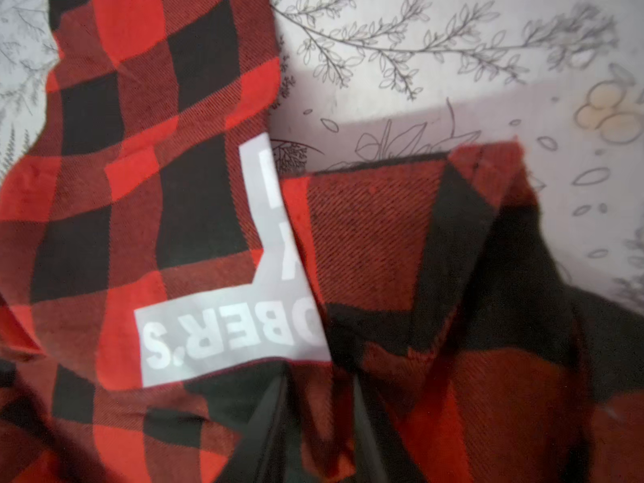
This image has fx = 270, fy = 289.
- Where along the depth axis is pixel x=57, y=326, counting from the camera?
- 11.5 centimetres
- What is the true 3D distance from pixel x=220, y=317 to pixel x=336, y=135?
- 7.6 centimetres
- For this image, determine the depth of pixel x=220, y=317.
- 9.1 centimetres
